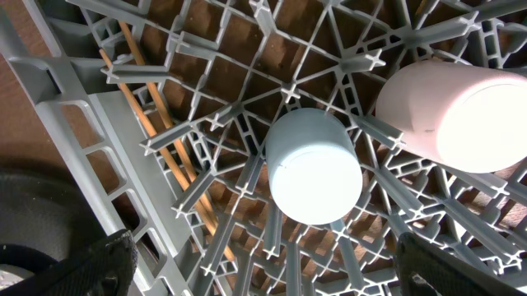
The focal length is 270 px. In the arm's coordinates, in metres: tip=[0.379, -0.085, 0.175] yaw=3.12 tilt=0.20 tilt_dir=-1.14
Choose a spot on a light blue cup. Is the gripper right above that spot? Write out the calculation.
Light blue cup: pixel (313, 165)
Where the gripper would land: (272, 173)
Offset right in the image ≈ 0.025 m
Offset up in the image ≈ 0.007 m
Image right, in the arm's axes = (cos(yaw), sin(yaw)) = (cos(3.12), sin(3.12)) = (-1.000, 0.022)
Image up, in the arm's axes = (-sin(yaw), cos(yaw)) = (-0.022, -1.000)
Move = offset right × image right + offset up × image up = 0.025 × (-1.000, 0.022) + 0.007 × (-0.022, -1.000) = (-0.025, -0.006) m
New position = tip + move = (0.379, -0.085) + (-0.025, -0.006) = (0.354, -0.091) m
Length of the move = √((-0.025)² + (-0.006)²) = 0.026 m
Lined up (within 0.02 m)? 0.026 ≥ 0.02, so no
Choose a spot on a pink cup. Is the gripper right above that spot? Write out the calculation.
Pink cup: pixel (449, 108)
Where the gripper would land: (272, 173)
Offset right in the image ≈ 0.098 m
Offset up in the image ≈ 0.043 m
Image right, in the arm's axes = (cos(yaw), sin(yaw)) = (cos(3.12), sin(3.12)) = (-1.000, 0.022)
Image up, in the arm's axes = (-sin(yaw), cos(yaw)) = (-0.022, -1.000)
Move = offset right × image right + offset up × image up = 0.098 × (-1.000, 0.022) + 0.043 × (-0.022, -1.000) = (-0.099, -0.041) m
New position = tip + move = (0.379, -0.085) + (-0.099, -0.041) = (0.280, -0.126) m
Length of the move = √((-0.099)² + (-0.041)²) = 0.107 m
Lined up (within 0.02 m)? 0.107 ≥ 0.02, so no
